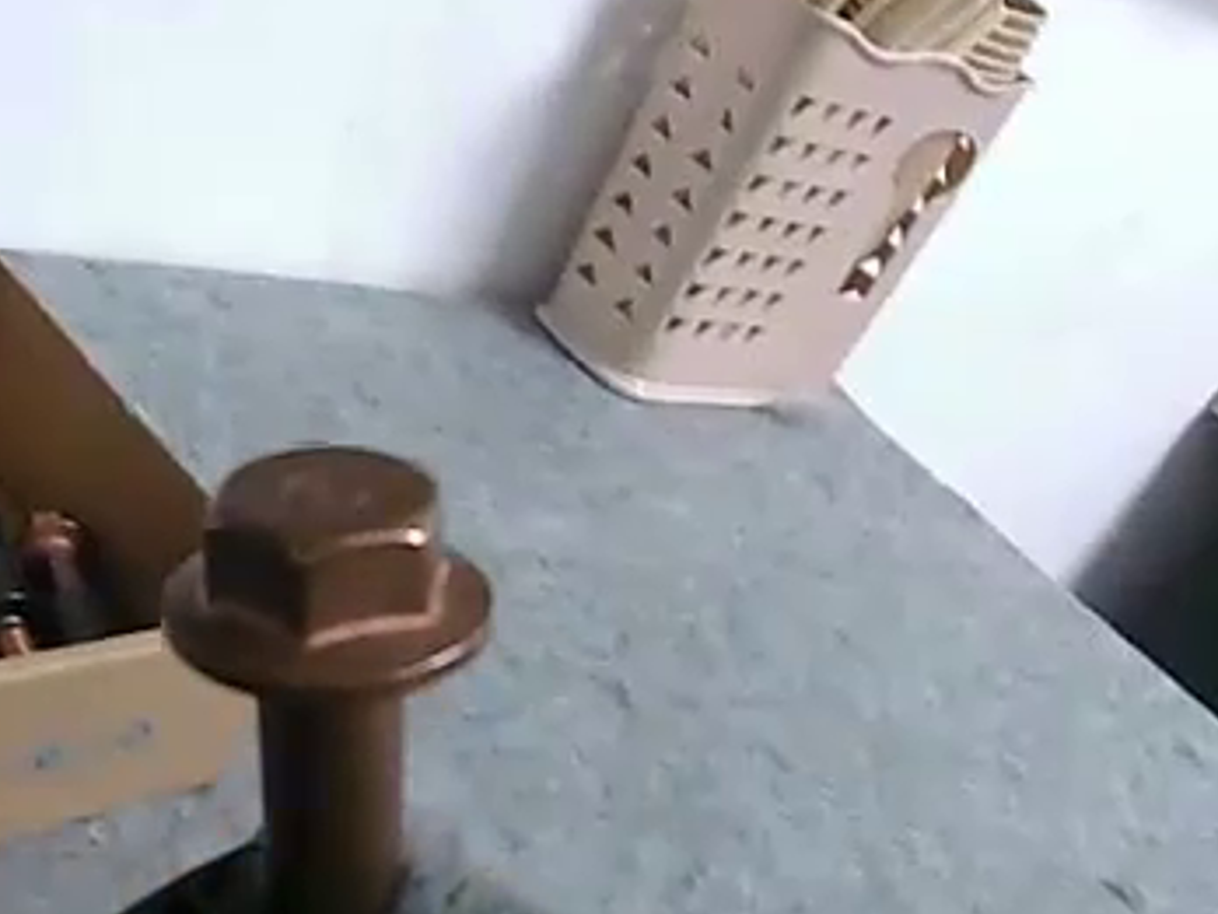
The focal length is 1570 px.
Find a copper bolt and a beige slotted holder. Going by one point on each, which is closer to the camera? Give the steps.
Copper bolt: at (320, 604), depth: about 9.8 cm
Beige slotted holder: at (792, 159), depth: about 58.8 cm
Depths: 9.8 < 58.8
Closer: copper bolt
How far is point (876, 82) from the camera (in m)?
0.580
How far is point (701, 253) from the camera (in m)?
0.599
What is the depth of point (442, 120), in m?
0.592
